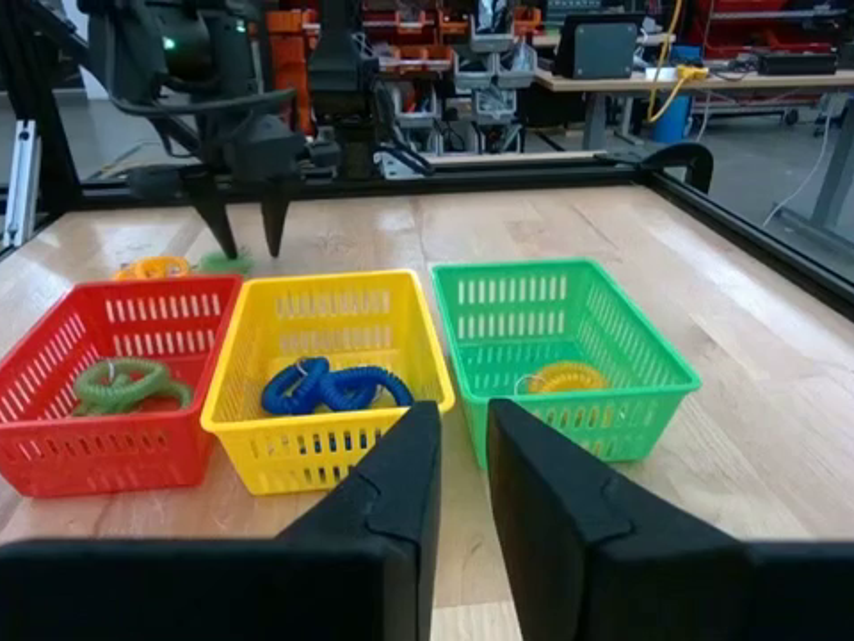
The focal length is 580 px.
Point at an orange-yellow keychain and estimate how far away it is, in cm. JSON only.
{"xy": [561, 378], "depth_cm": 32.9}
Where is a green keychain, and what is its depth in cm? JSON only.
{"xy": [127, 385], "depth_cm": 33.3}
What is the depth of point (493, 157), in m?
0.768
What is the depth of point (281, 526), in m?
0.266
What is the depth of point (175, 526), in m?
0.267
